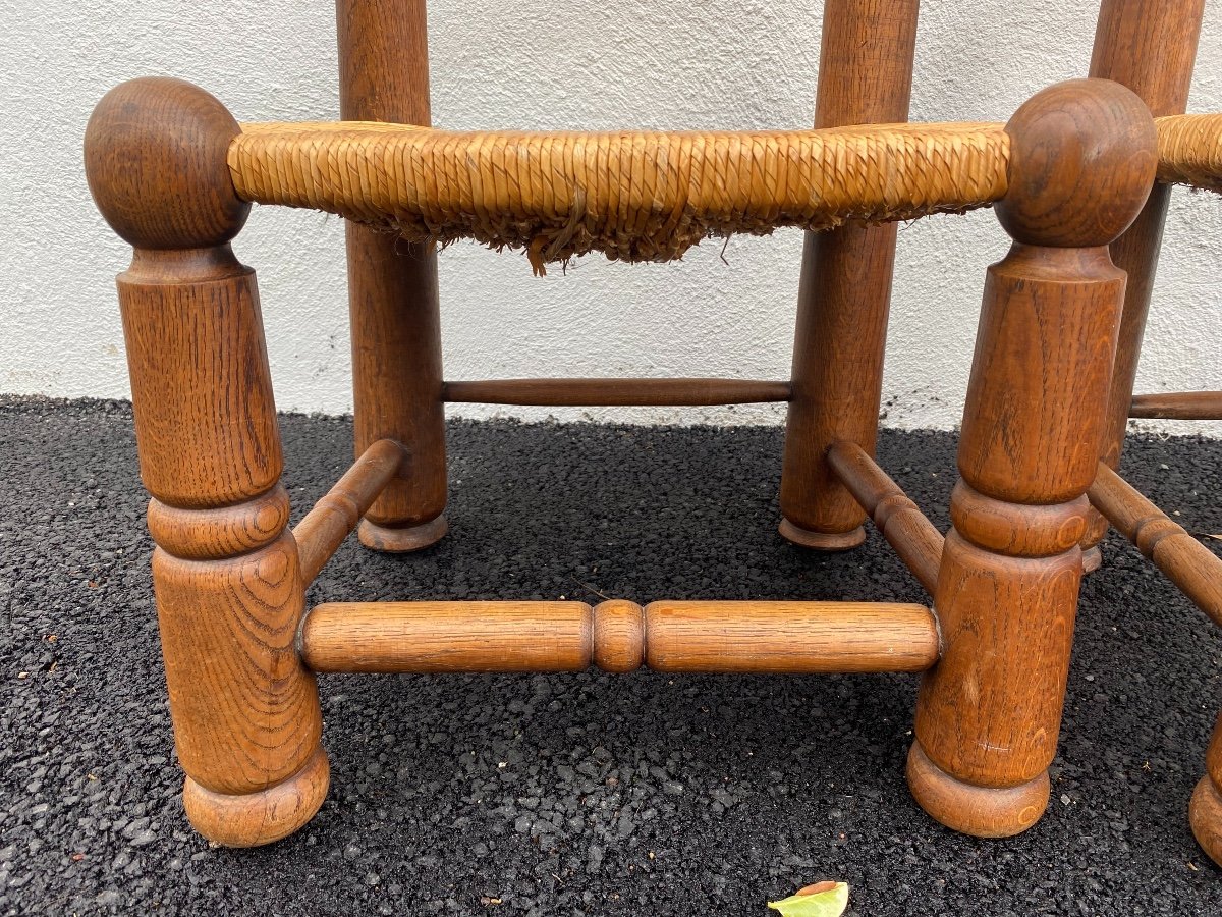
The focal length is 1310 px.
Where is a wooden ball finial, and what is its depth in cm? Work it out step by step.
Pixel: (164, 165)
Endpoints: (124, 84), (203, 247)
Size in the image = sqrt((203 - 124)^2 + (247 - 84)^2) = 181 px
Physical size: about 9.1 cm
Distance = focal length * physical size / size in the image = 1310 * 9.1 / 181 = 65.9 cm
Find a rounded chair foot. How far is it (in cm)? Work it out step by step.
Pixel: (259, 807)
Endpoints: (191, 825), (329, 784)
Size in the image = sqrt((329 - 191)^2 + (825 - 784)^2) = 144 px
Physical size: about 8.2 cm
Distance = focal length * physical size / size in the image = 1310 * 8.2 / 144 = 74.6 cm
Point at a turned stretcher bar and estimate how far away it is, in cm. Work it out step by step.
Pixel: (616, 635)
Endpoints: (298, 640), (934, 635)
Size in the image = sqrt((934 - 298)^2 + (640 - 635)^2) = 636 px
Physical size: about 36.5 cm
Distance = focal length * physical size / size in the image = 1310 * 36.5 / 636 = 75.2 cm
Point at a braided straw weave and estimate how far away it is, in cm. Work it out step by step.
Pixel: (613, 183)
Endpoints: (234, 183), (1004, 177)
Size in the image = sqrt((1004 - 234)^2 + (183 - 177)^2) = 770 px
Physical size: about 38.5 cm
Distance = focal length * physical size / size in the image = 1310 * 38.5 / 770 = 65.5 cm
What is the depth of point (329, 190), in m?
0.666
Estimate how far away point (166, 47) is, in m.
1.432
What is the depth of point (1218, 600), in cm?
77.0
